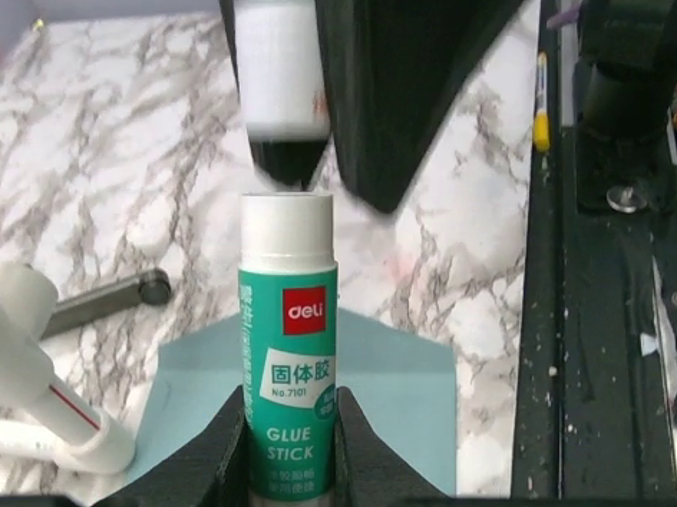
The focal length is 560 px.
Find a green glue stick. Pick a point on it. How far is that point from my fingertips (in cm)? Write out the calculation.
Where the fingertips would meet: at (296, 400), depth ≈ 14.9 cm
Green glue stick: at (286, 290), depth ≈ 10.3 cm
Forward = object depth - fingertip depth = 10.3 - 14.9 = -4.6 cm
Right of the fingertips ≈ 0.0 cm
Down from the fingertips ≈ -2.6 cm
Total distance = √(forward² + right² + down²) = √((-4.6)² + 0.0² + (-2.6)²) = 5.3 cm
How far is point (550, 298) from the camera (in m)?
0.410
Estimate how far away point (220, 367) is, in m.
0.417
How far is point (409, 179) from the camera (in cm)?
10.5
